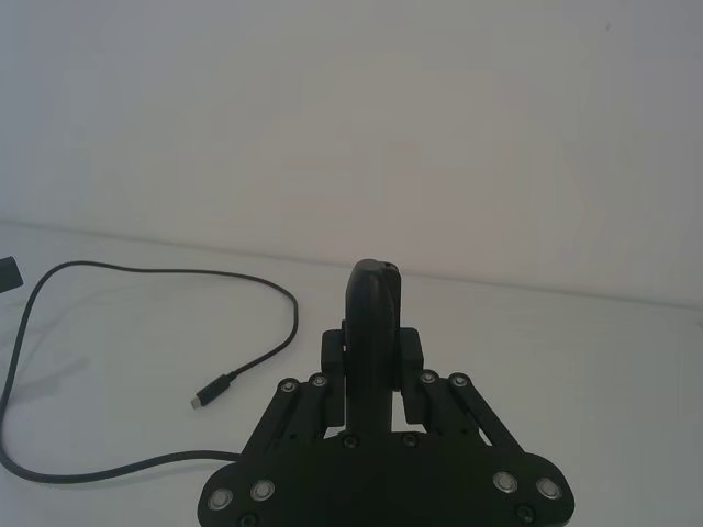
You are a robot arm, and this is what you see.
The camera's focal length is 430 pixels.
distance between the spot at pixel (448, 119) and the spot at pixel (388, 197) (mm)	112
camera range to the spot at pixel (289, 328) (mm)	423
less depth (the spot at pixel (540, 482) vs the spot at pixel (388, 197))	spot at pixel (540, 482)
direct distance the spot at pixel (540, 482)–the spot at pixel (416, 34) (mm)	425
